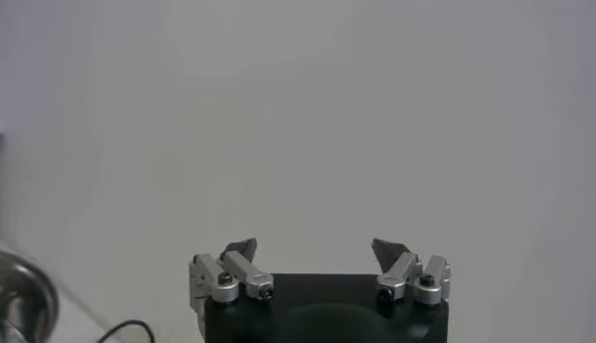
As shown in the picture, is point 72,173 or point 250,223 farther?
point 72,173

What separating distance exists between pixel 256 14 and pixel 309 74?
0.456ft

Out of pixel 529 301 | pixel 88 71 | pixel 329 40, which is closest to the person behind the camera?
pixel 529 301

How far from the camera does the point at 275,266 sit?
42.9 centimetres

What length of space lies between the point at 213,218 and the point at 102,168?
11.72 inches

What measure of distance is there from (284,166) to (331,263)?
14.6 cm

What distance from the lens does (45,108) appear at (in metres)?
0.700

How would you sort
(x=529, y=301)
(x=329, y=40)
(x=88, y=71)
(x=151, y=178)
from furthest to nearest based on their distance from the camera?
(x=88, y=71), (x=151, y=178), (x=329, y=40), (x=529, y=301)

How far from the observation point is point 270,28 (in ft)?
1.481

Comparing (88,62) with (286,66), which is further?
(88,62)

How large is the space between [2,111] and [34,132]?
6.38 inches

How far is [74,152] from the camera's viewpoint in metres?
0.645

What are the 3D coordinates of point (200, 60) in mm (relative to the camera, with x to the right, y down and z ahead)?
(-168, -188, 508)

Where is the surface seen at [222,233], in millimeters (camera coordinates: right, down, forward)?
(-122, 93, 470)

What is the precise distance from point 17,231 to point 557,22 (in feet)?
3.463

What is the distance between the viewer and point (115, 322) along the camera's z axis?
1.845 feet

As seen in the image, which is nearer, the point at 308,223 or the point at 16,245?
the point at 308,223

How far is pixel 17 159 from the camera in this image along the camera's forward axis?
0.731 meters

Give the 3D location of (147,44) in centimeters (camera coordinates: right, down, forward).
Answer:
(-28.8, -24.0, 56.6)

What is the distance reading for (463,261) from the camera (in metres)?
0.333

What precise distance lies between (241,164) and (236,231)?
101mm

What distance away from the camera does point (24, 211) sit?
70.5cm

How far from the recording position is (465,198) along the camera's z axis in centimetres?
33.6
